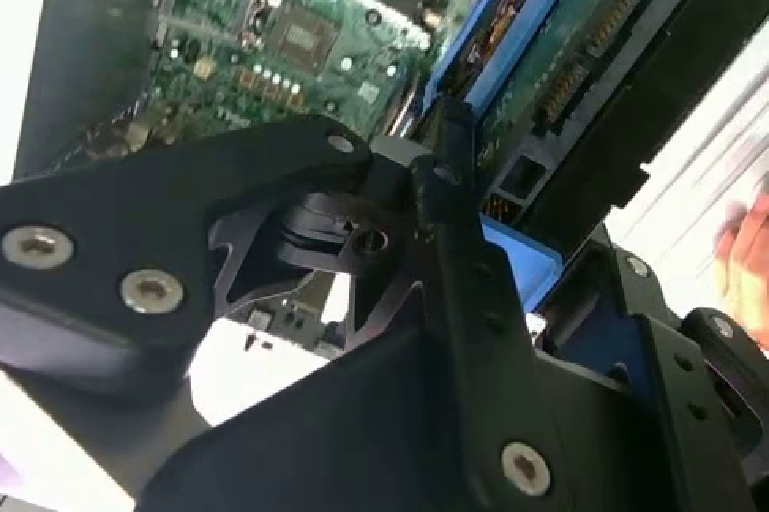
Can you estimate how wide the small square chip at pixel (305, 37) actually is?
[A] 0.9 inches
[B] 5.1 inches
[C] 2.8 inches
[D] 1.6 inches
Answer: D
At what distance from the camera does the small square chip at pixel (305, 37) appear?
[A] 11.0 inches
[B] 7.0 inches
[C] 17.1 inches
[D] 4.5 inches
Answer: C
